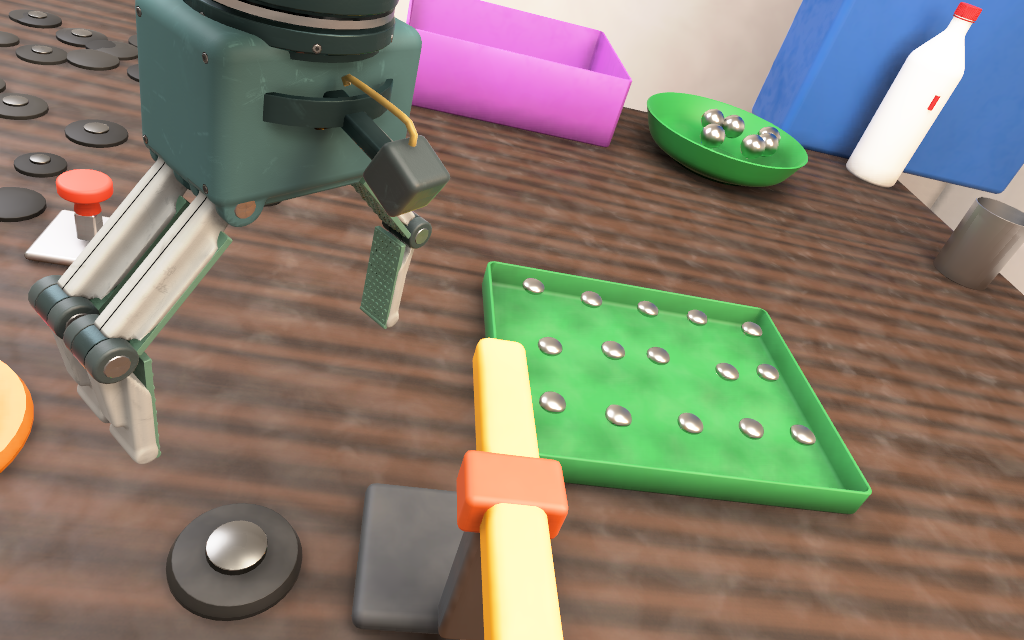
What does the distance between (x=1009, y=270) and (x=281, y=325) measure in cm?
269.8

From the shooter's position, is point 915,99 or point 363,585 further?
point 915,99

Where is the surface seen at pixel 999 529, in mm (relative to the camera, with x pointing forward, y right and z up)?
(746, 510, -219)

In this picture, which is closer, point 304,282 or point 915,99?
point 304,282

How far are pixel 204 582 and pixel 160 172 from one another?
288 millimetres

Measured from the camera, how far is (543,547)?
37.6cm

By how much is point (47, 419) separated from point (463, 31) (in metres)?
1.150

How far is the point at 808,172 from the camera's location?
59.36 inches

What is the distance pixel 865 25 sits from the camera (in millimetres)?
1464

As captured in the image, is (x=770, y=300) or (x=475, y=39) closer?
(x=770, y=300)

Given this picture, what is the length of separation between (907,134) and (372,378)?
131.3 cm

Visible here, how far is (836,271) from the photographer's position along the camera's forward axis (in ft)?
3.773

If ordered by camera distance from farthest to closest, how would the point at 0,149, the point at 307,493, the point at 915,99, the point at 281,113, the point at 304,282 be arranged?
the point at 915,99, the point at 0,149, the point at 304,282, the point at 307,493, the point at 281,113

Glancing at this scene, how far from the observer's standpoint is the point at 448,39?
117.9cm

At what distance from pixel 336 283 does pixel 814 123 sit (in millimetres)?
1246

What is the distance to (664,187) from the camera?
1.245 meters

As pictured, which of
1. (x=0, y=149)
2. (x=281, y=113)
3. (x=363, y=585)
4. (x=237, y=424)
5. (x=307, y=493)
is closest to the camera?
(x=281, y=113)

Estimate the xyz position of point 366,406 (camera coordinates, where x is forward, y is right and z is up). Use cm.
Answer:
(65.6, -13.4, -8.0)

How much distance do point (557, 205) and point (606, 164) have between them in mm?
226

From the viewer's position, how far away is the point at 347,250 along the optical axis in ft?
2.779

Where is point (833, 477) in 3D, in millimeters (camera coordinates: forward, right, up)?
(736, 332, -163)

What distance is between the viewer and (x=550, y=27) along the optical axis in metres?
1.464

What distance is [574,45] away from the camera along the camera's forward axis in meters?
1.490
